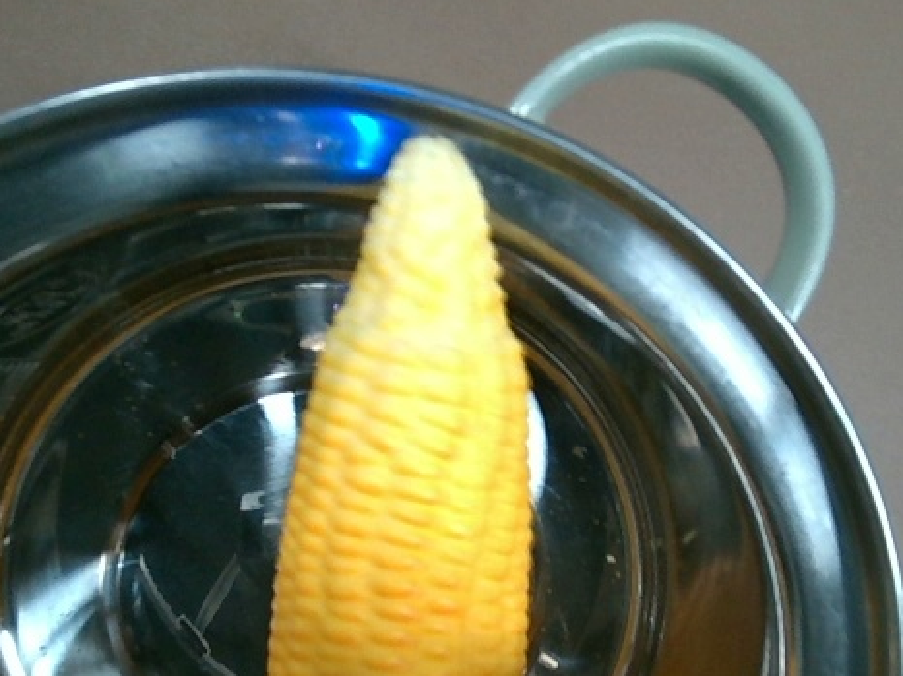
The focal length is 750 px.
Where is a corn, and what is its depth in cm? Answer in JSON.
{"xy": [404, 545], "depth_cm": 13.2}
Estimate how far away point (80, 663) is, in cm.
22.7
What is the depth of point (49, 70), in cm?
24.0
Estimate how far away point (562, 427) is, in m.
0.22
